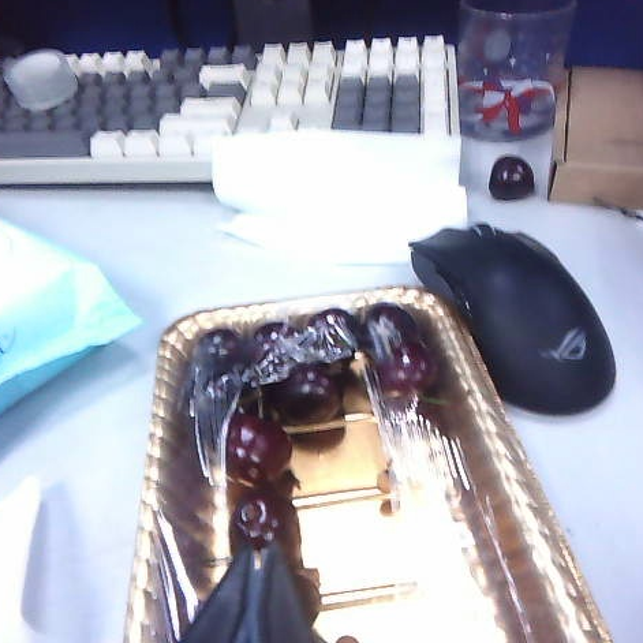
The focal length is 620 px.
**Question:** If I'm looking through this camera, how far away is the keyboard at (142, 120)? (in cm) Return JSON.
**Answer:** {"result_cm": 43.0}

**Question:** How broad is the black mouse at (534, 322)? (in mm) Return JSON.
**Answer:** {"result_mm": 53}

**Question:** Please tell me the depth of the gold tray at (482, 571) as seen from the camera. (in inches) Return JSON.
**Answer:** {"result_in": 8.2}

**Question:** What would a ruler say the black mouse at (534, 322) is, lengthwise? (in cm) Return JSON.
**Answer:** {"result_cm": 10.1}

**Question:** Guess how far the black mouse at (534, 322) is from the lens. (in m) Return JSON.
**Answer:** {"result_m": 0.261}

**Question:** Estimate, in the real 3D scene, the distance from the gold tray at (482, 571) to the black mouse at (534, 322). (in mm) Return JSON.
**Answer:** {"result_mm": 104}

